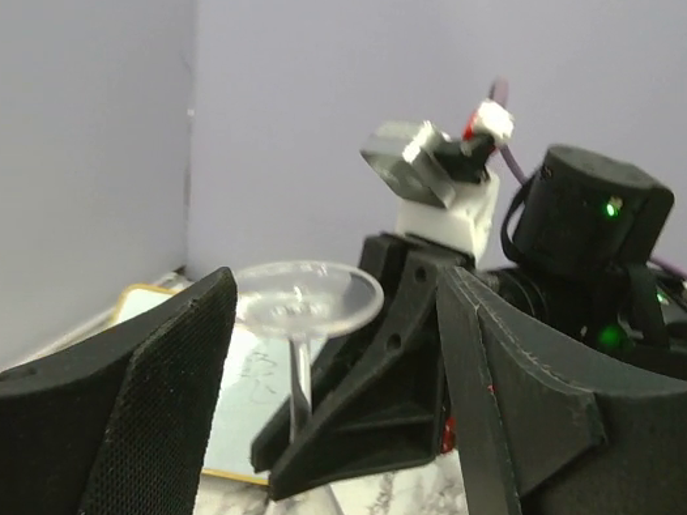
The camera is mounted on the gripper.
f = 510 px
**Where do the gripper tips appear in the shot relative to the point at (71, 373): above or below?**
above

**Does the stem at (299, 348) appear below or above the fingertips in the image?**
below

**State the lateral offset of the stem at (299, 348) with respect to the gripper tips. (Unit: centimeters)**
1.8 left

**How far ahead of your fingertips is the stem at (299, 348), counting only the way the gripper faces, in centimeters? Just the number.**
1.2

